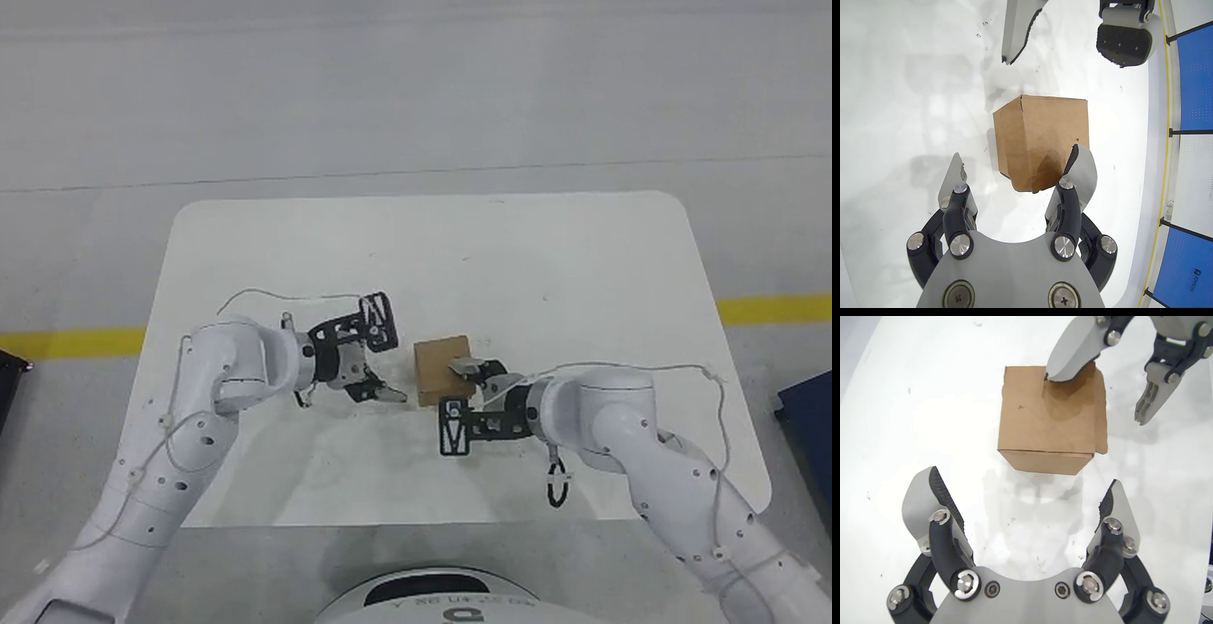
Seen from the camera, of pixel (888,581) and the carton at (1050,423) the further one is pixel (888,581).
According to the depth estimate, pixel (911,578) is 2.9 in from the camera.
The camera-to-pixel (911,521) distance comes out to 3.0 in.
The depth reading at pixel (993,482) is 8.5 in.
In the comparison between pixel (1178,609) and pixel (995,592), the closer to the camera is pixel (995,592).
